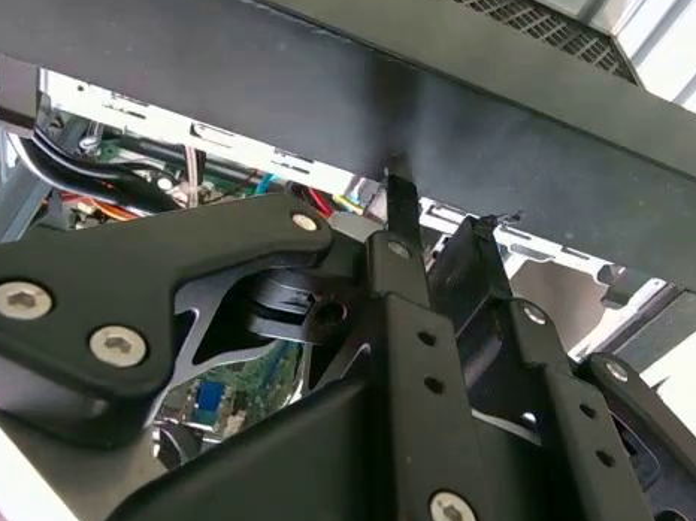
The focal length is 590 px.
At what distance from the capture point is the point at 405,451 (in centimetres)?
6.8

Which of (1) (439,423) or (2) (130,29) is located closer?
(1) (439,423)

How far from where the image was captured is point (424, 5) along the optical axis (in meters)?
0.162

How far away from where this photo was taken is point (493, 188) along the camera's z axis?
16.0 cm

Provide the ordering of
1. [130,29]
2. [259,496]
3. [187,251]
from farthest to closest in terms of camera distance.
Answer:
1. [130,29]
2. [187,251]
3. [259,496]

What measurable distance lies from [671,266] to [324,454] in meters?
0.150

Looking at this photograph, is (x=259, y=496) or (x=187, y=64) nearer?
(x=259, y=496)

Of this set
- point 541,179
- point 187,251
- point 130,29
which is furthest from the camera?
point 541,179

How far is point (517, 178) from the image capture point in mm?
157

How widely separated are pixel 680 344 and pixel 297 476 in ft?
0.608

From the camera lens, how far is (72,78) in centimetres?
14.3

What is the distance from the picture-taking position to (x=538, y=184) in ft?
0.518

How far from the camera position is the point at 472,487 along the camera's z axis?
2.63 inches

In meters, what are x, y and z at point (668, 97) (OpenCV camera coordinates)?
(0.182, -0.093, 0.323)

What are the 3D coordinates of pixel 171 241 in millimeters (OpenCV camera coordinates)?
(-26, -3, 91)

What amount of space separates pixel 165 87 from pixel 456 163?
0.075 meters

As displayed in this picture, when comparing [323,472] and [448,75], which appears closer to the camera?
[323,472]

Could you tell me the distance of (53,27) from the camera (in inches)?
5.31

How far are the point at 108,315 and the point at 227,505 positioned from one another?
0.091ft

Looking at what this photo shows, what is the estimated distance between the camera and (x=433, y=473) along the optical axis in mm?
66

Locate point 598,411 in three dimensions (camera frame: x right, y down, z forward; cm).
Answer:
(4.0, 2.4, 9.2)

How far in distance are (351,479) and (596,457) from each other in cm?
3.6
